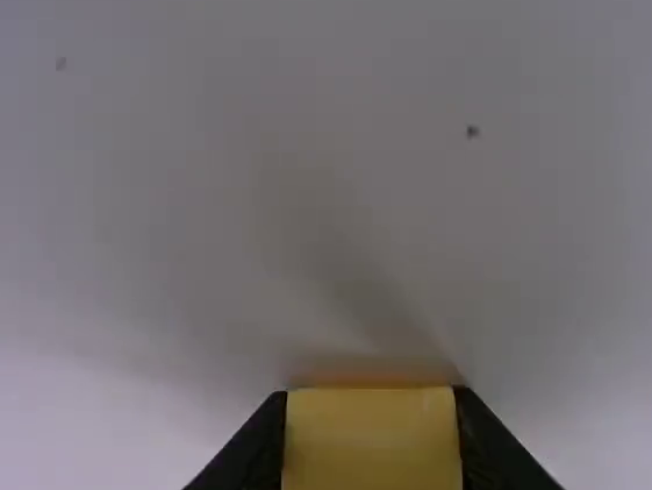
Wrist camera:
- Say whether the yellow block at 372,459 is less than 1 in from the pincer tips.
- Yes.
